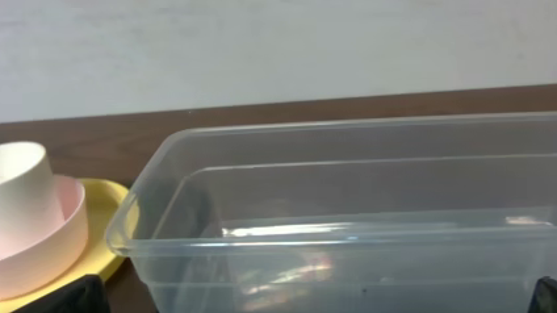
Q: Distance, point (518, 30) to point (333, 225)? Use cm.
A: 42.6
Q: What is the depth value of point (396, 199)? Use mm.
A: 353
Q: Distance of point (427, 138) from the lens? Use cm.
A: 31.6
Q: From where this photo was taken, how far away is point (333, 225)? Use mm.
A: 370
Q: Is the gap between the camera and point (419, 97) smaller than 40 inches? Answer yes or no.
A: yes
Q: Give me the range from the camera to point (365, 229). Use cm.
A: 36.3
